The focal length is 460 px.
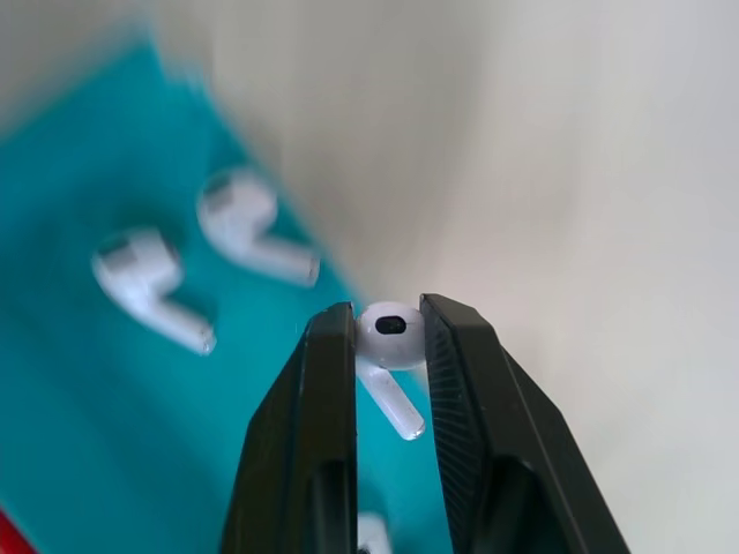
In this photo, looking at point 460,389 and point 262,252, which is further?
point 262,252

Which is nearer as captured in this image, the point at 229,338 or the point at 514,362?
the point at 514,362

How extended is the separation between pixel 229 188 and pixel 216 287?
31mm

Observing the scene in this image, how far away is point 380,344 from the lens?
9.7 centimetres

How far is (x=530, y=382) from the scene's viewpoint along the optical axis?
0.227ft

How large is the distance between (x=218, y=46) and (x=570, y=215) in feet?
0.403

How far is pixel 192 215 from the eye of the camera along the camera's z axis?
0.138 m

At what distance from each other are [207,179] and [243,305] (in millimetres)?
39

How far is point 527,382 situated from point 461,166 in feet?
0.317

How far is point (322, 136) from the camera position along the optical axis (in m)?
0.144

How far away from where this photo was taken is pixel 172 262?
12.9cm

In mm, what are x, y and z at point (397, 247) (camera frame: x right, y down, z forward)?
(11, -9, 146)

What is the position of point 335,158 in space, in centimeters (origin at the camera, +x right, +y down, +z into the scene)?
(-0.8, -3.7, 14.4)

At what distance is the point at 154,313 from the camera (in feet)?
0.428

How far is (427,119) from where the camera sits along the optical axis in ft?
0.489

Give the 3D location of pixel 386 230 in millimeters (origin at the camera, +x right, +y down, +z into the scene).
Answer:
(8, -14, 145)

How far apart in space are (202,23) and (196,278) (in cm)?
7.4

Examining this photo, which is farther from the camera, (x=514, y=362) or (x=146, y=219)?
(x=146, y=219)

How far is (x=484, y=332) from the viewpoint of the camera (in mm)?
76

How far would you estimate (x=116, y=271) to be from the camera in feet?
0.407
